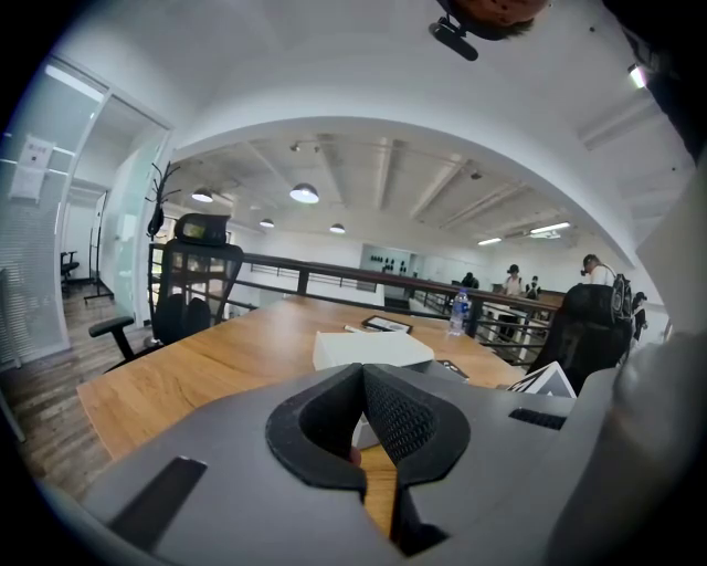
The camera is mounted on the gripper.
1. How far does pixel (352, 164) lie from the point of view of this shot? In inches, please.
approximately 146.8 in
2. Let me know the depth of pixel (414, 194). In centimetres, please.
approximately 465.7 cm
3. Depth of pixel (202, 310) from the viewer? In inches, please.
approximately 23.5 in
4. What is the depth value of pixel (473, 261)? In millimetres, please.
approximately 6084 mm
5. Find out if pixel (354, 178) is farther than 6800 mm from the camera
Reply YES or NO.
NO
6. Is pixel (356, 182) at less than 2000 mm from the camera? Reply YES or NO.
NO
